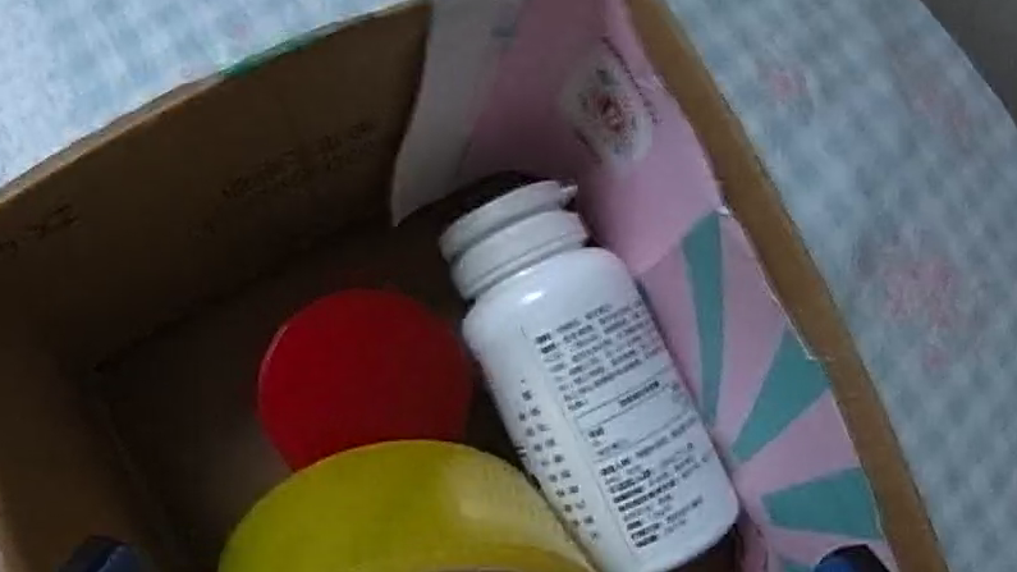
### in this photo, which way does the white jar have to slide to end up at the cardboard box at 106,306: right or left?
left

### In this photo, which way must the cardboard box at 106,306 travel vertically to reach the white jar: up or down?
down

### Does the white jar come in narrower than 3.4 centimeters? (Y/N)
N

